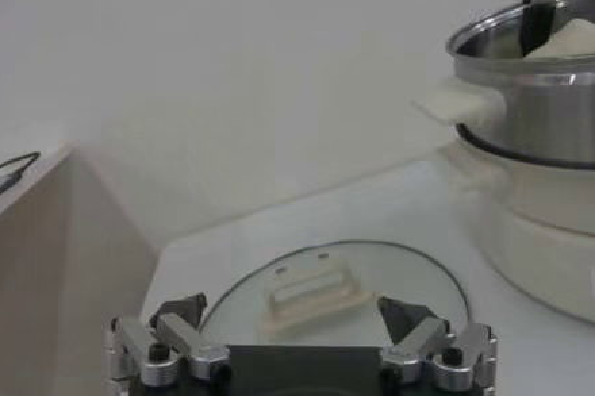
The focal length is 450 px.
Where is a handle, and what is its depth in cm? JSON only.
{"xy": [461, 102], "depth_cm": 33.2}
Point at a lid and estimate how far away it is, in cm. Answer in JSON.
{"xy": [303, 303], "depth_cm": 42.9}
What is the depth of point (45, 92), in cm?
63.9
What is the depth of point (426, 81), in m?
0.651
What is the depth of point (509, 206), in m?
0.364
